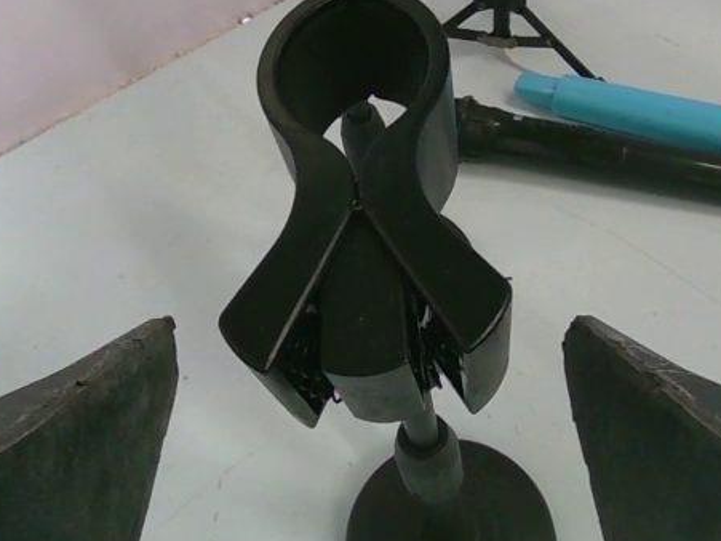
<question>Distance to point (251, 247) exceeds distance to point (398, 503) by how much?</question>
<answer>about 13.9 centimetres</answer>
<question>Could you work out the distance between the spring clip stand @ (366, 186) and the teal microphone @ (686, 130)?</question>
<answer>about 40.7 centimetres</answer>
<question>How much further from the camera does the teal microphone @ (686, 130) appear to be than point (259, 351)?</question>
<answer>about 33.7 centimetres</answer>
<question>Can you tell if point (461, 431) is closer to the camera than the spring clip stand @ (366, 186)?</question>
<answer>no</answer>
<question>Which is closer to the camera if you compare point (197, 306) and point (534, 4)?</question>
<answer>point (197, 306)</answer>
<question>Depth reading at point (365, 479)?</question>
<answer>about 39.4 centimetres</answer>
